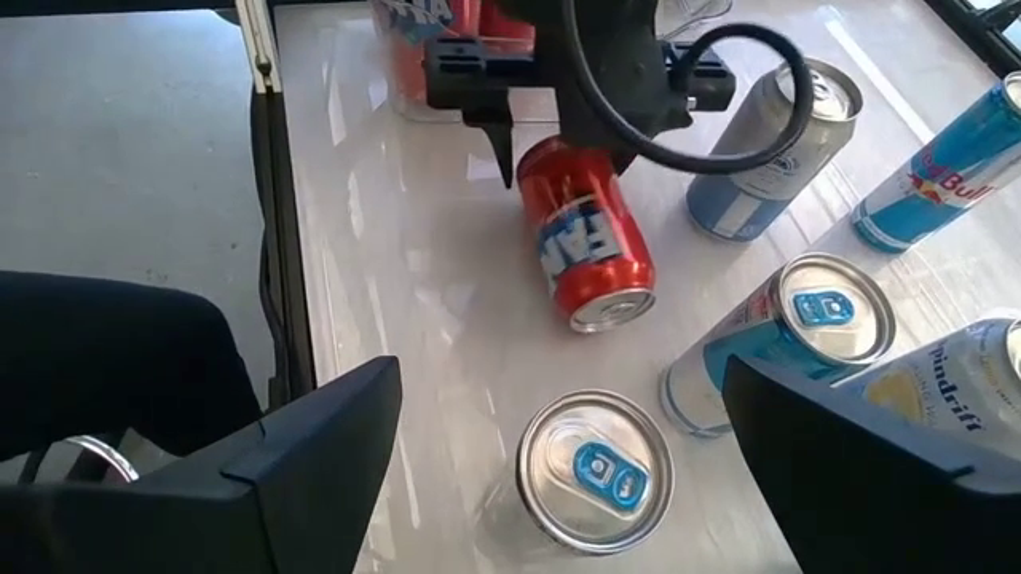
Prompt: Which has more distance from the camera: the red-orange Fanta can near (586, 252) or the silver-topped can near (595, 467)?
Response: the red-orange Fanta can

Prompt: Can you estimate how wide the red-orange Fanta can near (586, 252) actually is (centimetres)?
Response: ~5.8 centimeters

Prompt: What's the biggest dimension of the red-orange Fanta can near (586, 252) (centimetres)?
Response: ~12.3 centimeters

